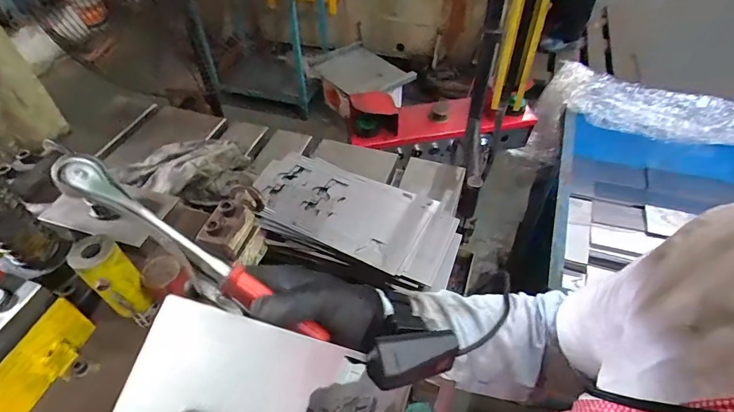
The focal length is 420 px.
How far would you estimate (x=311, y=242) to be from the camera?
597 millimetres

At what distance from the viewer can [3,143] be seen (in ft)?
2.52

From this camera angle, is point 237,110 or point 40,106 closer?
point 40,106

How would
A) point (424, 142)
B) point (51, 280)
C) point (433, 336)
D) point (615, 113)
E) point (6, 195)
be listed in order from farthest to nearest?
point (615, 113)
point (424, 142)
point (51, 280)
point (6, 195)
point (433, 336)

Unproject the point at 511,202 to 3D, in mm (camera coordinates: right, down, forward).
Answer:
(751, -20, 2169)

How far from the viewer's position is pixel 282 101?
2567mm

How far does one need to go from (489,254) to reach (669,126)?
2.695ft

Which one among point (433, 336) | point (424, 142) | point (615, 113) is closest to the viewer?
point (433, 336)

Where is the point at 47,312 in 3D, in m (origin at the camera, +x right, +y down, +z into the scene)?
(-0.294, 0.098, 0.385)

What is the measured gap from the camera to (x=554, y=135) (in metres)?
1.49

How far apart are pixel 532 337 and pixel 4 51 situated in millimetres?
954

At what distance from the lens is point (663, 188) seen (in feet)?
5.01

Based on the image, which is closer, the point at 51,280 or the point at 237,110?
the point at 51,280

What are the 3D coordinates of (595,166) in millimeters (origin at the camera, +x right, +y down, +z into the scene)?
(853, -149, 1558)

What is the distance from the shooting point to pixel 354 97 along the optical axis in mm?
1207

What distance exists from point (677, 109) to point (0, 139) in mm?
1894

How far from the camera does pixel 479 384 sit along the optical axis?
1.262ft

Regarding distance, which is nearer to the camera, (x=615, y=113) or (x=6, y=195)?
(x=6, y=195)

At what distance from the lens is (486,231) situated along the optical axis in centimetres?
200.8

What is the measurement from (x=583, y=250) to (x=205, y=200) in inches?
47.74

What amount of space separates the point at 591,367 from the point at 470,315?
100 millimetres

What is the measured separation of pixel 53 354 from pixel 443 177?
1.970 feet

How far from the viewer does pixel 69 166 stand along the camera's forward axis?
273 millimetres
